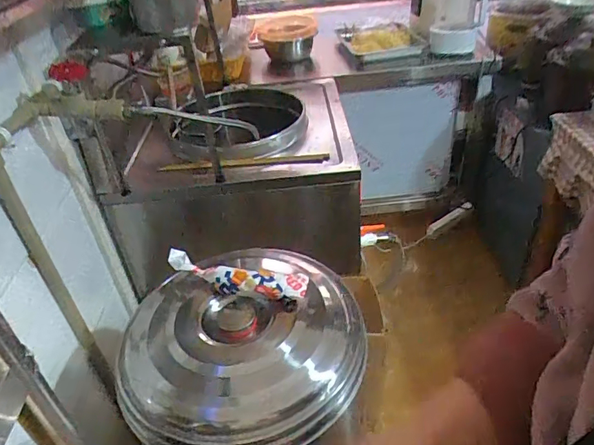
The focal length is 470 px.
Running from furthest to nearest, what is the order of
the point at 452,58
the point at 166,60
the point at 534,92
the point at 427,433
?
1. the point at 452,58
2. the point at 534,92
3. the point at 166,60
4. the point at 427,433

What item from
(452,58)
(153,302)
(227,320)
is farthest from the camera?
(452,58)

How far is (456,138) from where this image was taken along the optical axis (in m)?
1.753

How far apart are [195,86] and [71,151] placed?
45.5 centimetres

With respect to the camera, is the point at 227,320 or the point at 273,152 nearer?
the point at 227,320

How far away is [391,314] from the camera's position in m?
1.543

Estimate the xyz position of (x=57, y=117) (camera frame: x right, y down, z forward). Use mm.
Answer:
(-445, -195, 869)

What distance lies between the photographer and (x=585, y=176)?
1280 millimetres

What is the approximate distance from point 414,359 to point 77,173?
3.543 feet

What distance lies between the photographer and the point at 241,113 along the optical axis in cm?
148.8

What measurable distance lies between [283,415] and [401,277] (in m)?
1.094

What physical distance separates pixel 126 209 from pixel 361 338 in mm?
646

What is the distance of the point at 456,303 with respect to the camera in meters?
1.719

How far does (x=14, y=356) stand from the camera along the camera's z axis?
0.404m

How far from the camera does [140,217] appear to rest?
3.756 ft

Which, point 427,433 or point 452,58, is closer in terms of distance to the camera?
point 427,433

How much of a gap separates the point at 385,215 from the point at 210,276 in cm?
116.8

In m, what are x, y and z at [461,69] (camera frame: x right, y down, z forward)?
(0.583, -0.539, 1.650)

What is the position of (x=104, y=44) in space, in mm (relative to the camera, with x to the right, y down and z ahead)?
(-465, -432, 1130)

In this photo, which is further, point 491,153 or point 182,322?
point 491,153

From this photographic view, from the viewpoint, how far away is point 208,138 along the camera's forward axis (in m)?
1.083

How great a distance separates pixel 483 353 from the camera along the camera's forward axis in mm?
1523

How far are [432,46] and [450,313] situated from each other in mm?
939
